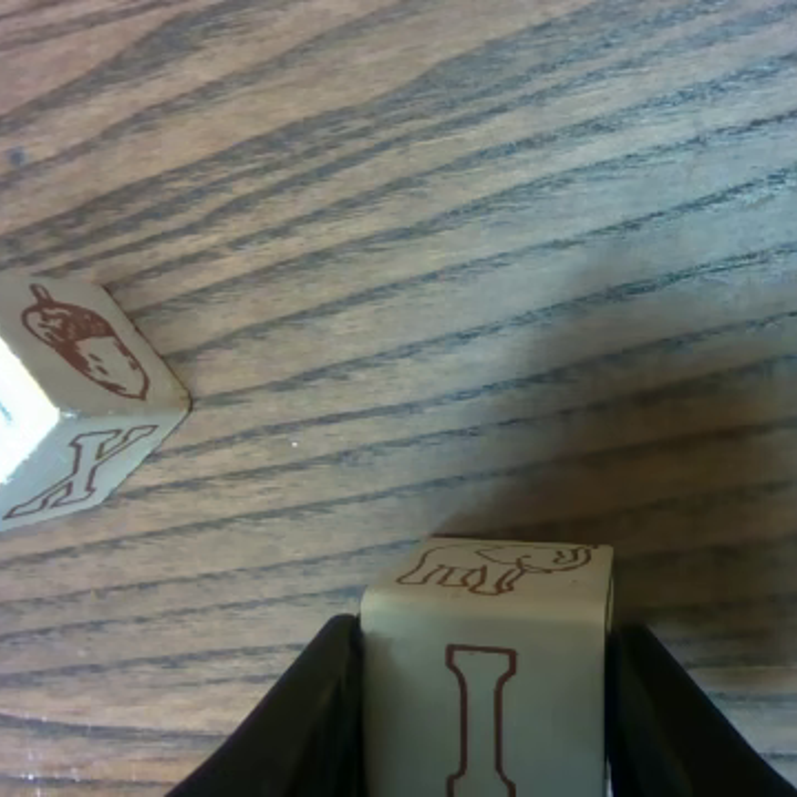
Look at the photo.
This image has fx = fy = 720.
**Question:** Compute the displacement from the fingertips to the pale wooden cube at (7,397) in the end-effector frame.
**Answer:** Left by 70 mm, up by 30 mm, forward by 18 mm

